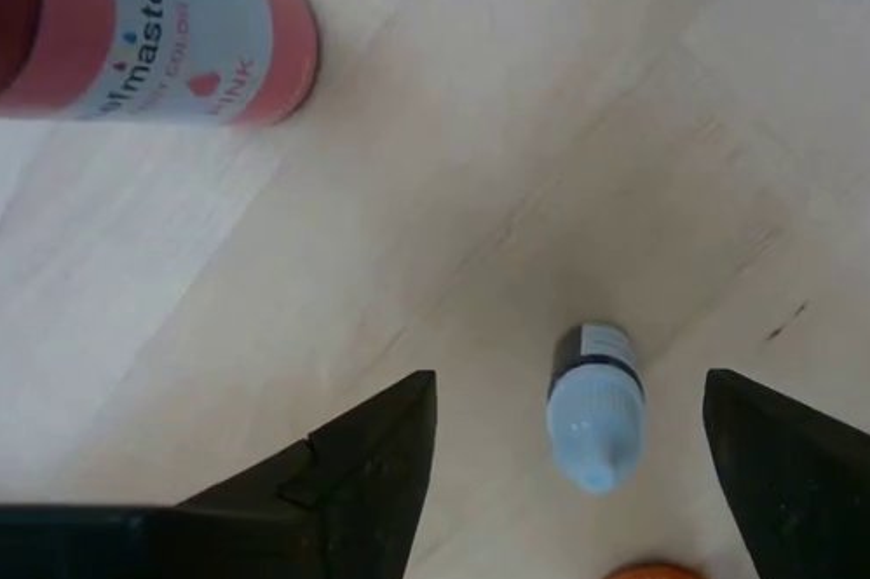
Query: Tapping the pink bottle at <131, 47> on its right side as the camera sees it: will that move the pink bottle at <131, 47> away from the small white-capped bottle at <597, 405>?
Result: Yes.
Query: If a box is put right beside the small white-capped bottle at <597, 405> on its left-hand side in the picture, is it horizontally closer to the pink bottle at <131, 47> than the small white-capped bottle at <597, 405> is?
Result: Yes.
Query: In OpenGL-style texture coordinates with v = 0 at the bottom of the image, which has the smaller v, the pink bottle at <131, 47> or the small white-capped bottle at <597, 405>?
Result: The small white-capped bottle.
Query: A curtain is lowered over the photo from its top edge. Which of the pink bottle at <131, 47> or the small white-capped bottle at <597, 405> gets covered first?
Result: The pink bottle.
